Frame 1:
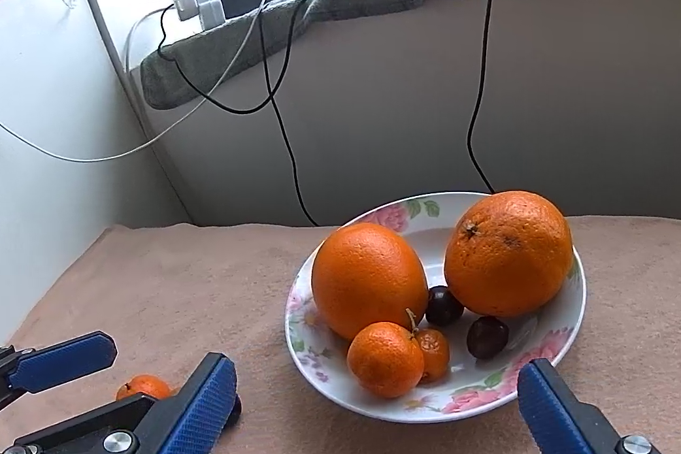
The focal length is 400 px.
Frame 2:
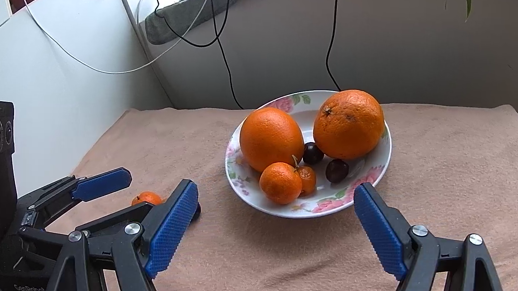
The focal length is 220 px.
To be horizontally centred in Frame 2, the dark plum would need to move left.
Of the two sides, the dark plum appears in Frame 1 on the right.
